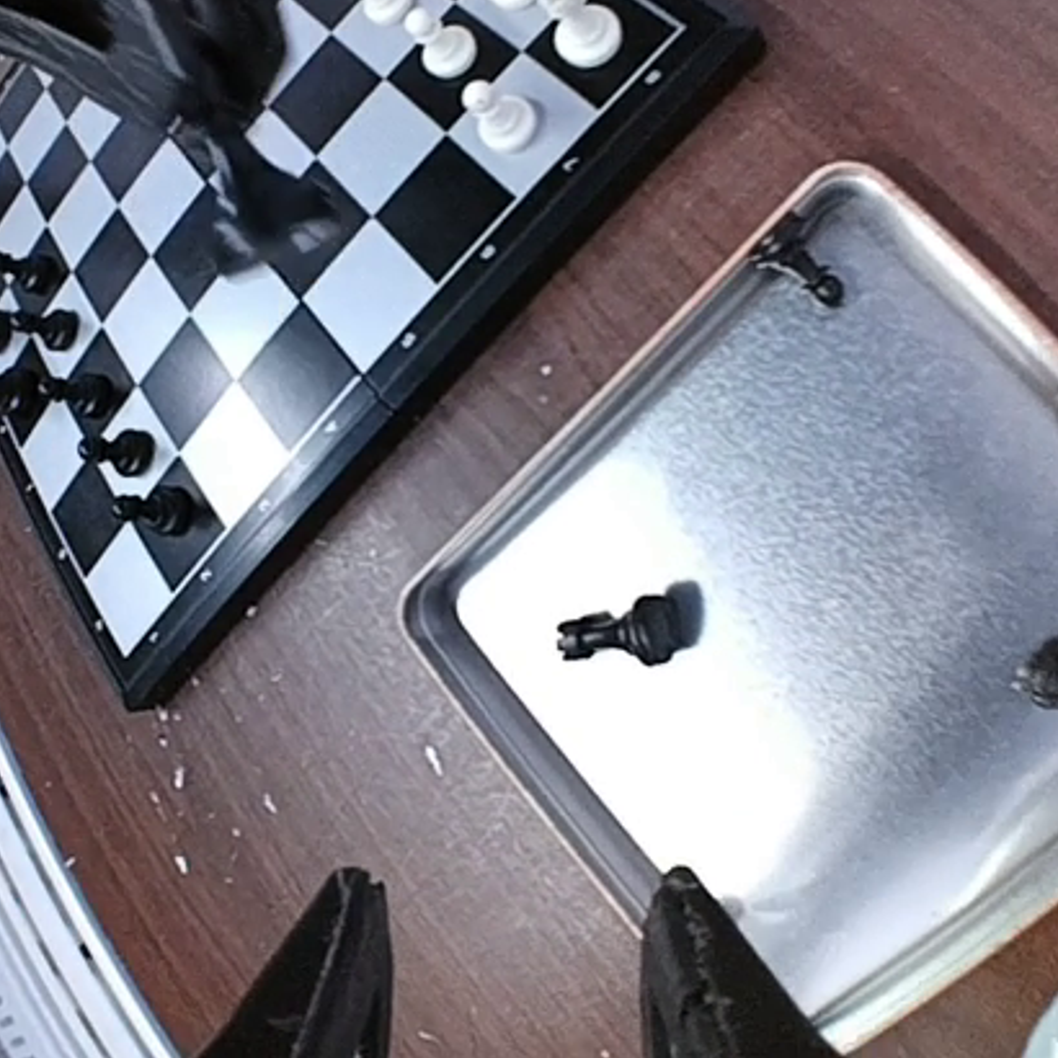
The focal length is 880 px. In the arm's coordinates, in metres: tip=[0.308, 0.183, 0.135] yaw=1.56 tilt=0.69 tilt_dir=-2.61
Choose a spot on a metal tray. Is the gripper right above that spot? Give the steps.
Metal tray: pixel (855, 470)
Going straight down, the gripper lands at: (708, 728)
Offset right in the picture ≈ 0.039 m
Offset up in the picture ≈ 0.061 m
Picture right, in the arm's axes = (cos(yaw), sin(yaw)) = (cos(1.56), sin(1.56)) = (0.011, 1.000)
Picture up, in the arm's axes = (-sin(yaw), cos(yaw)) = (-1.000, 0.011)
Move = offset right · picture right + offset up · picture up = 0.039 · (0.011, 1.000) + 0.061 · (-1.000, 0.011) = (-0.061, 0.040) m
New position = tip + move = (0.308, 0.183) + (-0.061, 0.040) = (0.247, 0.223) m
Distance to move = √((-0.061)² + 0.040²) = 0.073 m
Lined up (within 0.02 m)? 0.073 ≥ 0.02, so no
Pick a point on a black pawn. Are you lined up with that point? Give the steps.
Black pawn: pixel (127, 450)
Going straight down, the gripper lands at: (708, 728)
Offset right in the picture ≈ -0.174 m
Offset up in the picture ≈ 0.080 m
Picture right, in the arm's axes = (cos(yaw), sin(yaw)) = (cos(1.56), sin(1.56)) = (0.011, 1.000)
Picture up, in the arm's axes = (-sin(yaw), cos(yaw)) = (-1.000, 0.011)
Move = offset right · picture right + offset up · picture up = -0.174 · (0.011, 1.000) + 0.080 · (-1.000, 0.011) = (-0.082, -0.173) m
New position = tip + move = (0.308, 0.183) + (-0.082, -0.173) = (0.226, 0.010) m
Distance to move = √((-0.082)² + (-0.173)²) = 0.191 m
Lined up (within 0.02 m)? 0.191 ≥ 0.02, so no
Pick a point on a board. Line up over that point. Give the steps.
Board: pixel (269, 380)
Going straight down, the gripper lands at: (708, 728)
Offset right in the picture ≈ -0.119 m
Offset up in the picture ≈ 0.098 m
Picture right, in the arm's axes = (cos(yaw), sin(yaw)) = (cos(1.56), sin(1.56)) = (0.011, 1.000)
Picture up, in the arm's axes = (-sin(yaw), cos(yaw)) = (-1.000, 0.011)
Move = offset right · picture right + offset up · picture up = -0.119 · (0.011, 1.000) + 0.098 · (-1.000, 0.011) = (-0.099, -0.118) m
New position = tip + move = (0.308, 0.183) + (-0.099, -0.118) = (0.209, 0.065) m
Distance to move = √((-0.099)² + (-0.118)²) = 0.154 m
Already lined up (within 0.02 m)? 0.154 ≥ 0.02, so no
